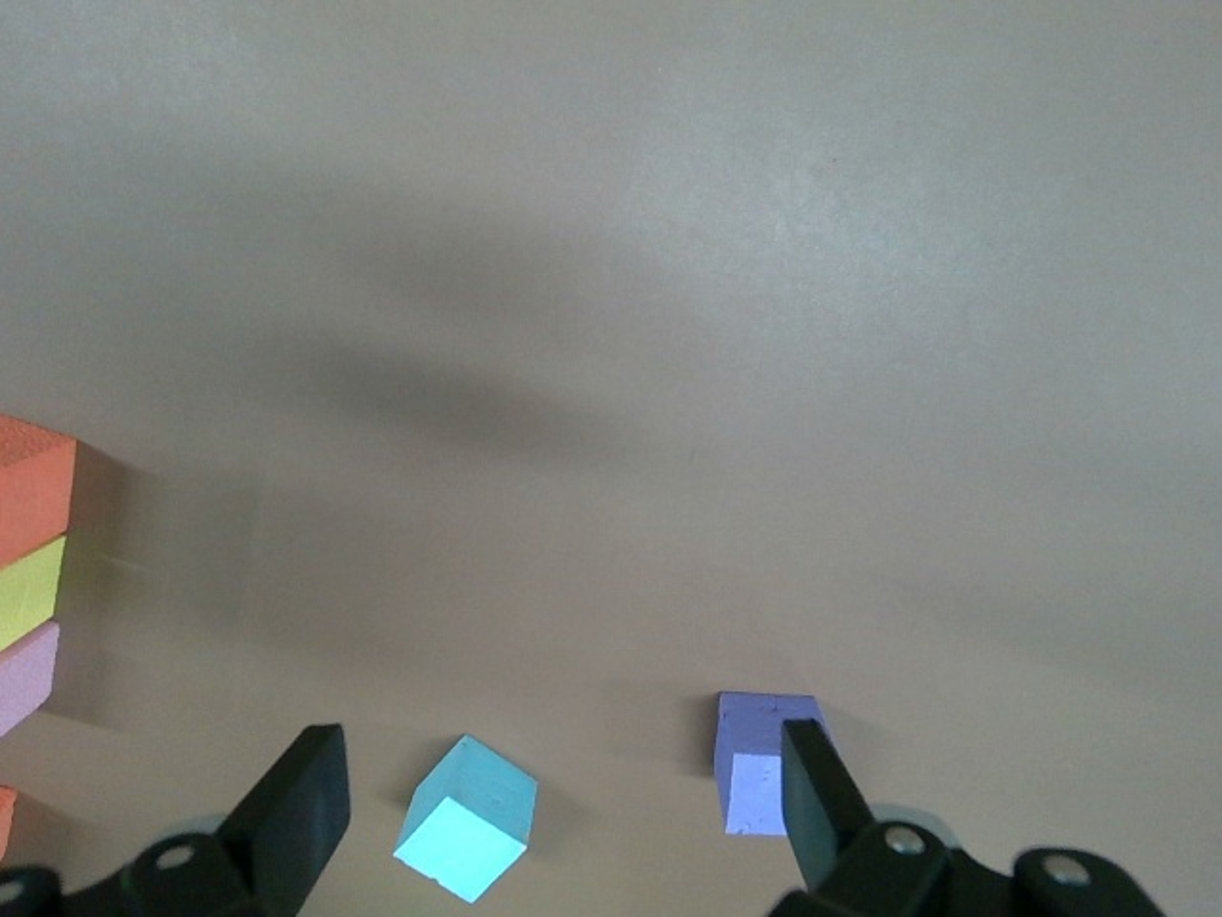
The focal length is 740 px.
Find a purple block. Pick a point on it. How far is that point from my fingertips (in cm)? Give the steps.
Where the fingertips would meet: pixel (566, 730), depth ≈ 16.4 cm
Purple block: pixel (749, 717), depth ≈ 45.6 cm
Forward = object depth − fingertip depth = 45.6 − 16.4 = 29.2 cm
Right of the fingertips ≈ 9.4 cm
Down from the fingertips ≈ 9.8 cm
Total distance = √(forward² + right² + down²) = √(29.2² + 9.4² + 9.8²) = 32.2 cm
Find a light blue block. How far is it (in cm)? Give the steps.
Location: (464, 831)
Edge pixels: (420, 788), (520, 854)
Span in the image = √((520 − 420)² + (854 − 788)²) = 120 px
Actual span ≈ 7.8 cm
Depth = focal length × actual span ÷ span in the image = 740 × 7.8 ÷ 120 = 48.1 cm
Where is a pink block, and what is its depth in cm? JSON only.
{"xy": [35, 658], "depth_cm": 45.5}
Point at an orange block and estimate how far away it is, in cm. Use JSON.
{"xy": [35, 457], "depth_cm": 40.4}
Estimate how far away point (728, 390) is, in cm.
41.8
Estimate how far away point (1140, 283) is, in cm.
39.6
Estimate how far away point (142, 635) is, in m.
0.473
